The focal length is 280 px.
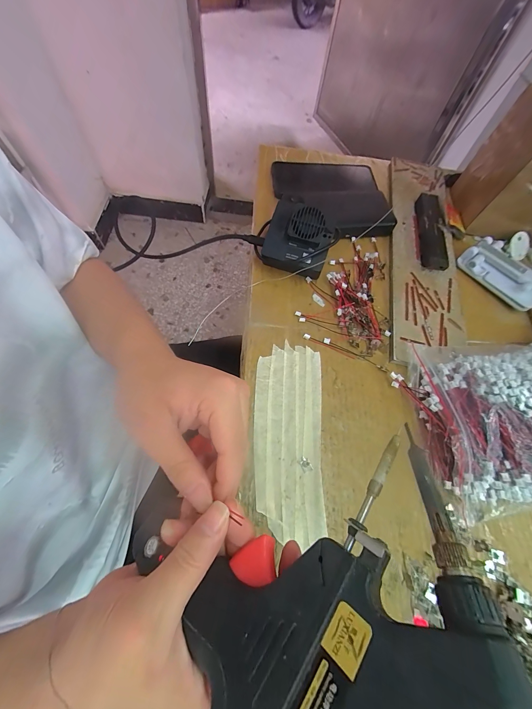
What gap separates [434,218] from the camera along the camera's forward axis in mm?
400

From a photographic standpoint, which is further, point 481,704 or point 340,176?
point 340,176

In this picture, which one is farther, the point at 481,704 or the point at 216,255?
the point at 216,255

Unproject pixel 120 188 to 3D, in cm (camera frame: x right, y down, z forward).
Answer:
(-68.0, -77.6, 129.2)

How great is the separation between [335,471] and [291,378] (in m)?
0.10

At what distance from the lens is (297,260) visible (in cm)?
32.8

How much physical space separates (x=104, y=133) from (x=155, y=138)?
0.657ft

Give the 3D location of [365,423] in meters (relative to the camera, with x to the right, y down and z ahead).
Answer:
(0.104, 0.071, 0.287)

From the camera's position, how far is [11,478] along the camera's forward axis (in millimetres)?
213

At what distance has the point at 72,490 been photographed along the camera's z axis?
0.891 ft

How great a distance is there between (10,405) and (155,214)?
56.54 inches

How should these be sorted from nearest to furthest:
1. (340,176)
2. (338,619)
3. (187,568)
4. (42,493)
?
1. (338,619)
2. (187,568)
3. (42,493)
4. (340,176)

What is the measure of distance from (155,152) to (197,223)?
32.0 cm

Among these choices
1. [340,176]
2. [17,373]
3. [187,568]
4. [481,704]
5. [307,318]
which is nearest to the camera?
[481,704]

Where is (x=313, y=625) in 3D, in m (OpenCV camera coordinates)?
(0.020, 0.111, 0.113)

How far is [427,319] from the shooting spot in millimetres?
340

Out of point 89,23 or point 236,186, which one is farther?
point 236,186

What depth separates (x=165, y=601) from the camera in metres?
0.13

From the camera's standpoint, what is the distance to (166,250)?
4.279 ft

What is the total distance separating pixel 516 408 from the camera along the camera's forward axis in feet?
0.86

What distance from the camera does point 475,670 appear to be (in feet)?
0.29

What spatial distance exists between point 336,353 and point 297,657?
254 mm

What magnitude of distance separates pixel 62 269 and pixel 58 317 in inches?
1.94
